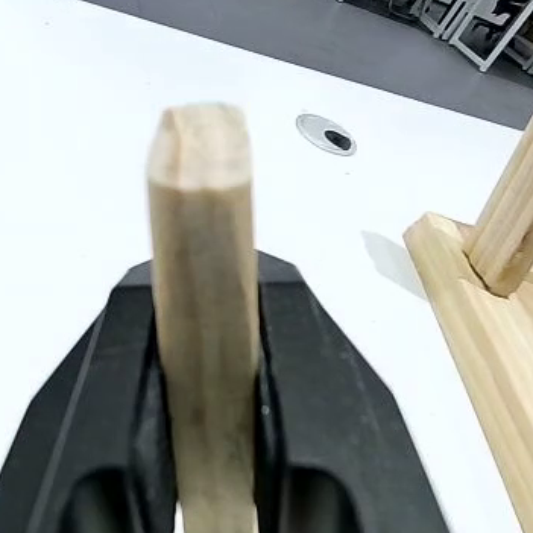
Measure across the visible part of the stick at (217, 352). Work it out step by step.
Physical span ≈ 1.3 cm
Edges: (159, 355), (257, 350)
Span in the image = sqrt((257 - 159)^2 + (355 - 350)^2) = 98 px
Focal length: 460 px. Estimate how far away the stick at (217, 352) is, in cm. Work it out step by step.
Distance = focal length * physical span / span in the image = 460 * 1.3 / 98 = 6.1 cm
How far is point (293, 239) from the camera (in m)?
0.291
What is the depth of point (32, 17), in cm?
35.7
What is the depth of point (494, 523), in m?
0.198
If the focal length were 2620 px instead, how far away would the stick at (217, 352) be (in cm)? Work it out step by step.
Distance = focal length * physical span / span in the image = 2620 * 1.3 / 98 = 34.8 cm
